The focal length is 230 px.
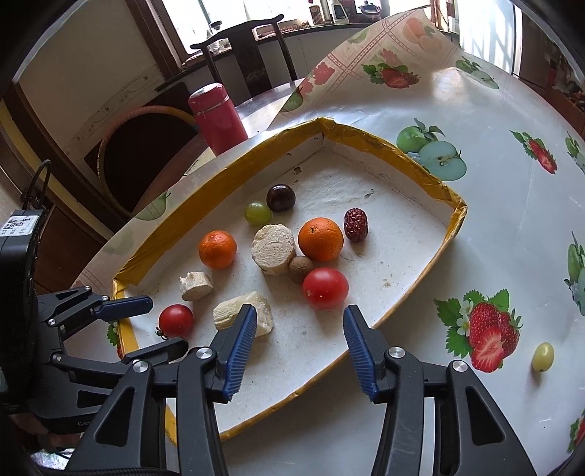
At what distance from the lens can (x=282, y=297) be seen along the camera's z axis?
0.178 m

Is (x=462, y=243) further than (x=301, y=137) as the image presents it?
No

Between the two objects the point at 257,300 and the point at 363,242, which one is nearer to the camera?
the point at 257,300

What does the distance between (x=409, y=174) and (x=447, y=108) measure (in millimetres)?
162

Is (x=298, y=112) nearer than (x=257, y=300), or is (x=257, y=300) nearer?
(x=257, y=300)

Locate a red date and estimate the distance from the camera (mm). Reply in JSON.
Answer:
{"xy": [355, 225], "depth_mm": 178}

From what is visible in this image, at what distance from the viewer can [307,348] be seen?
153 millimetres

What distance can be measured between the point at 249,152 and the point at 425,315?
217mm

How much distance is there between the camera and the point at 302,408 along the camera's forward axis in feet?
0.433

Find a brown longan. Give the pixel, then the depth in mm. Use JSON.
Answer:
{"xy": [300, 269], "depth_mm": 166}

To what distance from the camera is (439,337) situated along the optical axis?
0.136m

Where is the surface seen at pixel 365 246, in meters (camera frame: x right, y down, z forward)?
(0.057, -0.005, 0.184)

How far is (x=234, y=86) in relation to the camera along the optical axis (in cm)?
87.1

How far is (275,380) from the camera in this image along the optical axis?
0.474 feet

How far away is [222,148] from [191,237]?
0.199 meters

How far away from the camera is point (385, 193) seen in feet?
0.672

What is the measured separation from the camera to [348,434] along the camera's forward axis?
115 millimetres

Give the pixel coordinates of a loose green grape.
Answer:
(543, 357)

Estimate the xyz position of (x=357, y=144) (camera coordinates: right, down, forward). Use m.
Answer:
(0.061, -0.112, 0.210)

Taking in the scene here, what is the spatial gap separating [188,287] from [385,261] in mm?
163
